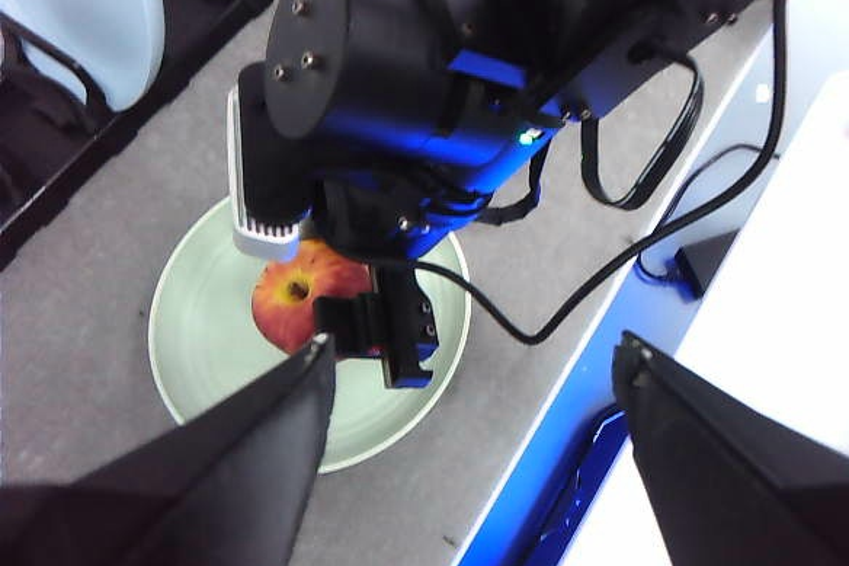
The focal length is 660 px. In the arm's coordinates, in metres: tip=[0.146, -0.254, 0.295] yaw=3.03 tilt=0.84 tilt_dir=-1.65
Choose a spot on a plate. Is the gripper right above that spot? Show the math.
Plate: pixel (208, 348)
Where the gripper would land: (500, 498)
Error right in the image ≈ -0.180 m
Error up in the image ≈ 0.088 m
Image right, in the arm's axes = (cos(yaw), sin(yaw)) = (cos(3.03), sin(3.03)) = (-0.994, 0.111)
Image up, in the arm's axes = (-sin(yaw), cos(yaw)) = (-0.111, -0.994)
Move = error right × image right + error up × image up = -0.180 × (-0.994, 0.111) + 0.088 × (-0.111, -0.994) = (0.169, -0.107) m
New position = tip + move = (0.146, -0.254) + (0.169, -0.107) = (0.315, -0.361) m
Distance to move = √(0.169² + (-0.107)²) = 0.200 m
Lined up (within 0.02 m)? 0.200 ≥ 0.02, so no
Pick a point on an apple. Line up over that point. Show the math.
Apple: pixel (285, 290)
Where the gripper would land: (500, 498)
Error right in the image ≈ -0.096 m
Error up in the image ≈ 0.079 m
Image right, in the arm's axes = (cos(yaw), sin(yaw)) = (cos(3.03), sin(3.03)) = (-0.994, 0.111)
Image up, in the arm's axes = (-sin(yaw), cos(yaw)) = (-0.111, -0.994)
Move = error right × image right + error up × image up = -0.096 × (-0.994, 0.111) + 0.079 × (-0.111, -0.994) = (0.087, -0.089) m
New position = tip + move = (0.146, -0.254) + (0.087, -0.089) = (0.233, -0.343) m
Distance to move = √(0.087² + (-0.089)²) = 0.124 m
Lined up already (within 0.02 m)? 0.124 ≥ 0.02, so no
